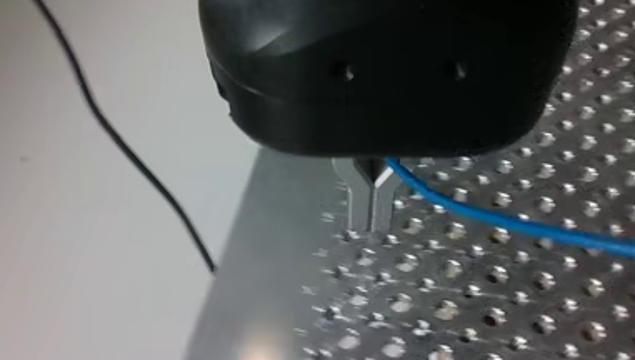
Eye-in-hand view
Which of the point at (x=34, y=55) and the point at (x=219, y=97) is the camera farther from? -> The point at (x=34, y=55)
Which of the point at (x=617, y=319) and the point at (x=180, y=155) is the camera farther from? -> The point at (x=180, y=155)
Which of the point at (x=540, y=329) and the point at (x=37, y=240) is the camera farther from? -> The point at (x=37, y=240)
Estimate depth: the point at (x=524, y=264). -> 9.0 inches
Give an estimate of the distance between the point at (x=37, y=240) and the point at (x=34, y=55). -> 6.7 inches
